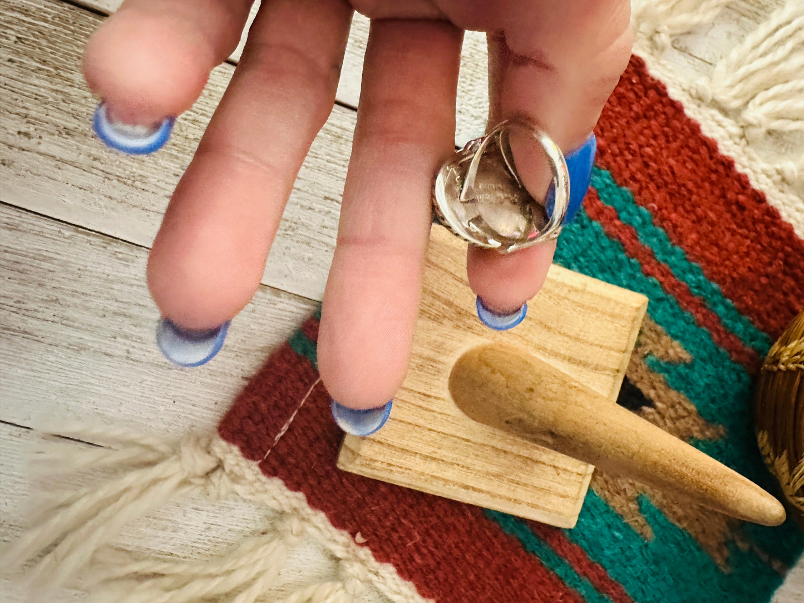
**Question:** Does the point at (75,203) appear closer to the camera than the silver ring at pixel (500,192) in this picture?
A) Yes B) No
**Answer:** B) No

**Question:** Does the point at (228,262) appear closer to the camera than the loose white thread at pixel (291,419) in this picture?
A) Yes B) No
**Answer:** A) Yes

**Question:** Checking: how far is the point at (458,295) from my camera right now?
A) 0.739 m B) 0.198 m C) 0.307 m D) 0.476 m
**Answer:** B) 0.198 m

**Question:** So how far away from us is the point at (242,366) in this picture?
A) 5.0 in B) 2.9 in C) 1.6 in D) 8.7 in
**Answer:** D) 8.7 in

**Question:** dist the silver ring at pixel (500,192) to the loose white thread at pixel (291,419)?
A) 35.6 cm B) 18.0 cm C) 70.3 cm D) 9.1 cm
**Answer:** D) 9.1 cm

